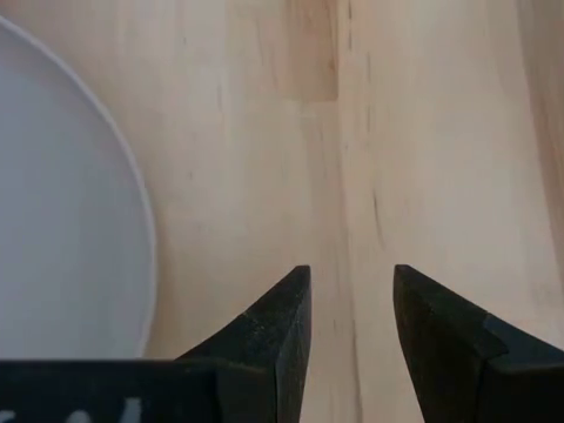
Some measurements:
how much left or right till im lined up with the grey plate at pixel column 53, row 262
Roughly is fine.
Left by 10 centimetres.
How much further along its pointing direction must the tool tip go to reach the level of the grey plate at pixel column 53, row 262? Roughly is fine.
2 centimetres.
